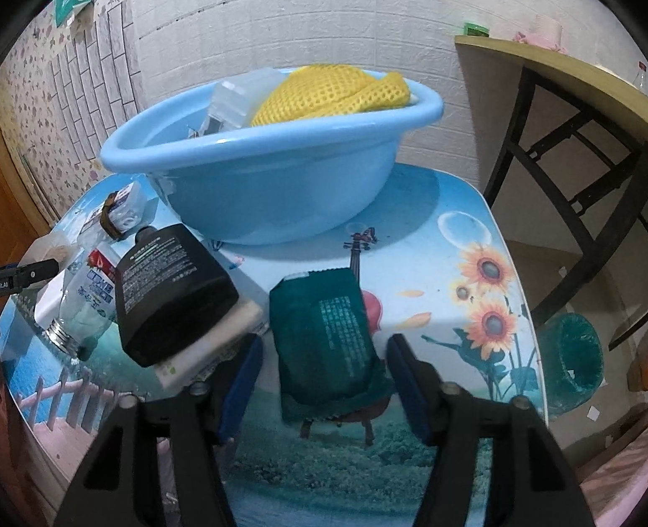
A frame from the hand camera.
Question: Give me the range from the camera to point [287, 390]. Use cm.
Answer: Depth: 10.9 cm.

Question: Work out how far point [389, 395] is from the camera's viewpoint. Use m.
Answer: The camera is 0.107 m from point [389, 395].

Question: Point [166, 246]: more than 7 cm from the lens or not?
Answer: Yes

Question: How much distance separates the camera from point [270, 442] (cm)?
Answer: That's 9.4 cm.

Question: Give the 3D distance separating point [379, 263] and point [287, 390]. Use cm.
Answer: Straight line: 9.7 cm.

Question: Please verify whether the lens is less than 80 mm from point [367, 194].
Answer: No

